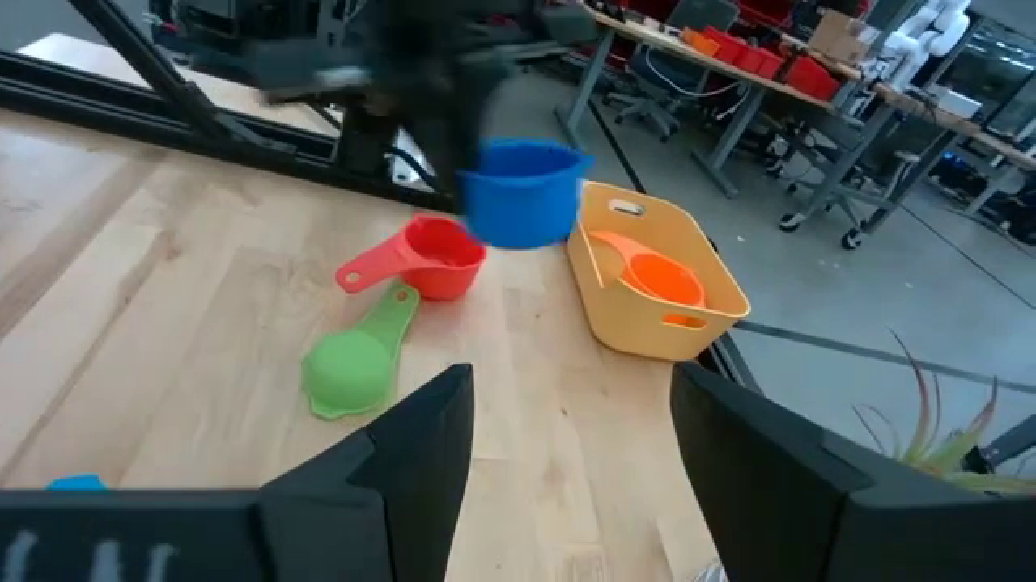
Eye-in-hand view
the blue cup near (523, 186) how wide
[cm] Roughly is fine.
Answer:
6 centimeters
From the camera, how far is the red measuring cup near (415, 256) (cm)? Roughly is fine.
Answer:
43 centimeters
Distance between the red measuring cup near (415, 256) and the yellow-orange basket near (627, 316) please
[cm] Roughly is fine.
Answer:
19 centimeters
